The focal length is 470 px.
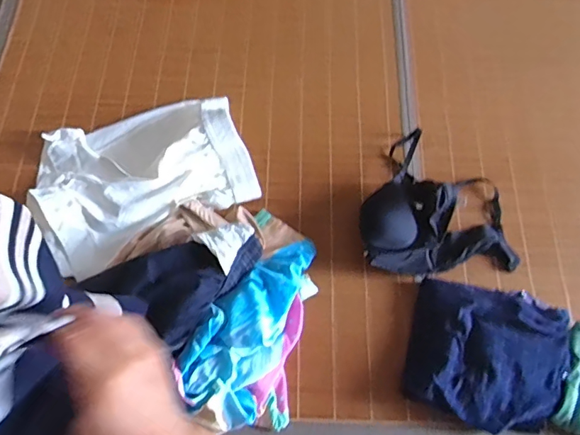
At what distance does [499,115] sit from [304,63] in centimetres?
42.7

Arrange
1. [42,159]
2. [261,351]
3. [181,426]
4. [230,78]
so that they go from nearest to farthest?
1. [181,426]
2. [261,351]
3. [42,159]
4. [230,78]

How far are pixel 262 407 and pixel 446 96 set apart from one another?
0.730 metres

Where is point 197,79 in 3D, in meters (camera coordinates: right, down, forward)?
(-0.199, -0.297, 1.021)

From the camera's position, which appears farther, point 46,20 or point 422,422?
point 46,20

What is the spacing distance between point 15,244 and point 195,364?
442 millimetres

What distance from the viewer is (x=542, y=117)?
100.5cm

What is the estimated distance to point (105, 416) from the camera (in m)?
0.294

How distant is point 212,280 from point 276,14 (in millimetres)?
667

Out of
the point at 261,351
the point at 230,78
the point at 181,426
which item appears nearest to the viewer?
the point at 181,426

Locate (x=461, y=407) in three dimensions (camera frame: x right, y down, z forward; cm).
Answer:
(26.6, 29.6, 73.6)

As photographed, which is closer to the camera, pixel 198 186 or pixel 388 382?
pixel 388 382

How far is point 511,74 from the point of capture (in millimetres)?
1044

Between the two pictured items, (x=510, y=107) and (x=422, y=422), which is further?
(x=510, y=107)

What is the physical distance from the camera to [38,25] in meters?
1.037

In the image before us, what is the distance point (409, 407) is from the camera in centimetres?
76.0

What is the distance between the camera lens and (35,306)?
0.343 m

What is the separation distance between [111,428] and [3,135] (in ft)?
2.794

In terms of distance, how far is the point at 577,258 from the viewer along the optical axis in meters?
0.912

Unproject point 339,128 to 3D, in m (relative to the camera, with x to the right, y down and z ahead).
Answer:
(0.102, -0.182, 0.968)

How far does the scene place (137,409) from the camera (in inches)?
11.94

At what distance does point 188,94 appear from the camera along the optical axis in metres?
1.001

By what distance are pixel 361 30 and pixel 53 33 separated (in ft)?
2.220
